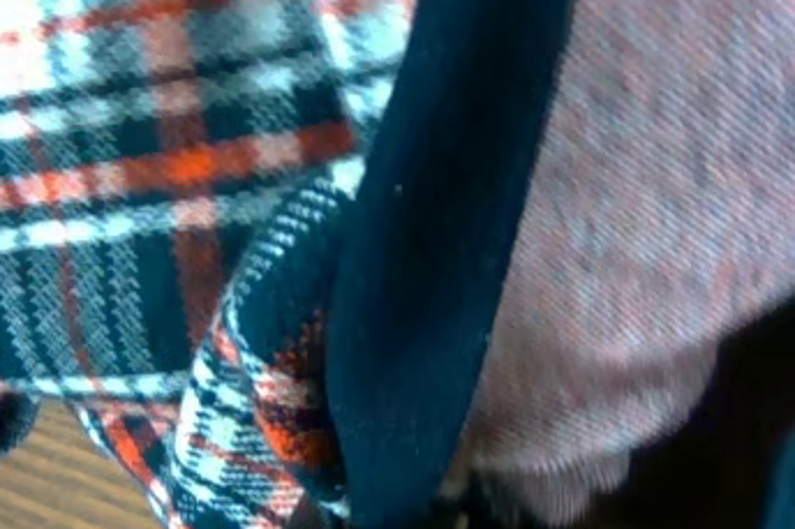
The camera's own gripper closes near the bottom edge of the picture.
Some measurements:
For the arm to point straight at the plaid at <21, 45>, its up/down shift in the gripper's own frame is 5 cm up.
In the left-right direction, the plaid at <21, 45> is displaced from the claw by 7 cm to the left.
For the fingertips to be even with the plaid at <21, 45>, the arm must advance 8 cm.
